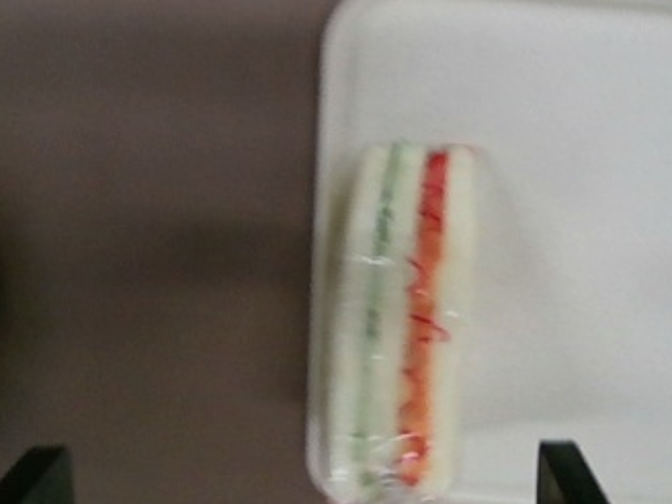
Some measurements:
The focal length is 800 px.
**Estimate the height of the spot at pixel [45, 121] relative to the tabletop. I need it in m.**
approximately 0.000 m

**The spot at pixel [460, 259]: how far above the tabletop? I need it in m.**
approximately 0.021 m

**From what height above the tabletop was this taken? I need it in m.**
approximately 0.347 m

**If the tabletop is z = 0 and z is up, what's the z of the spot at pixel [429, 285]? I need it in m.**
approximately 0.029 m

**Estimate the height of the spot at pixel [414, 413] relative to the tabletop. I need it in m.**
approximately 0.033 m

